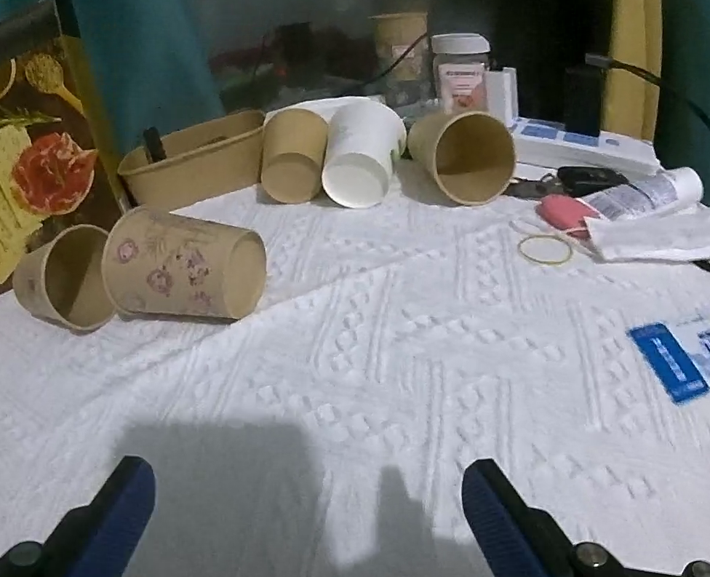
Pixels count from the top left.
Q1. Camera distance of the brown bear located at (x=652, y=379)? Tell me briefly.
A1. I'd need a view that shows the brown bear, and this one doesn't.

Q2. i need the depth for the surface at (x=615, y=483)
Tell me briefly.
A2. The distance between the lens and the surface at (x=615, y=483) is 0.151 m.

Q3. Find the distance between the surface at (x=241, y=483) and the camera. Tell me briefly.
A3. Seen from the camera, the surface at (x=241, y=483) lies at a depth of 0.176 m.

